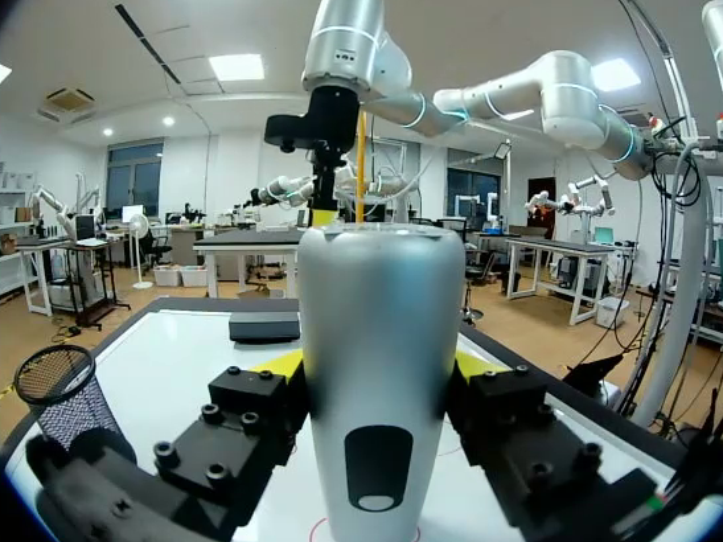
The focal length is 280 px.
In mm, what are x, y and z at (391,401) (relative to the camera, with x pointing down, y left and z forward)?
(41, -9, 80)

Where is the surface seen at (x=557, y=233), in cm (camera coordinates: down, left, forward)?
(-77.5, -432.9, 507.1)

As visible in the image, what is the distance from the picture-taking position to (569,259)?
302.1 cm

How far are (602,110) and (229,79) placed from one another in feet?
11.781

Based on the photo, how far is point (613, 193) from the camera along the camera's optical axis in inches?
133.97

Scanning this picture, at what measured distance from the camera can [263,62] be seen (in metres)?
2.278

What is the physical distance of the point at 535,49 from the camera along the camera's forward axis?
1.562m

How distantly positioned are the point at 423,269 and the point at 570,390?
34.4 cm

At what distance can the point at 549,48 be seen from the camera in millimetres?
1463

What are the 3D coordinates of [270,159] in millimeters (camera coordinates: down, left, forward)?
(-1981, 1677, 4575)

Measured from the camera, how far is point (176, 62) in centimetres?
183.1

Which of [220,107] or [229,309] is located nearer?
[229,309]

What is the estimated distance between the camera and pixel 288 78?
2.742 metres

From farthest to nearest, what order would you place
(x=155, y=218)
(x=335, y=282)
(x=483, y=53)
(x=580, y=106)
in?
(x=155, y=218), (x=483, y=53), (x=580, y=106), (x=335, y=282)

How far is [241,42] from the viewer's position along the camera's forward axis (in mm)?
1811

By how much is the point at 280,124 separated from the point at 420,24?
237.6 cm

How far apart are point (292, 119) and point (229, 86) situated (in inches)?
144.01

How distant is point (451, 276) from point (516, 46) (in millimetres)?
2888

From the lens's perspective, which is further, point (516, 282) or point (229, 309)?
point (516, 282)

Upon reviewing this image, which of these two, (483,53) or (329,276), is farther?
(483,53)

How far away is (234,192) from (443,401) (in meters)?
5.173

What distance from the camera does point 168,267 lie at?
319.8 cm

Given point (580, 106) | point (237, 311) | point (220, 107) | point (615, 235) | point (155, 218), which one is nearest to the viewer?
point (580, 106)
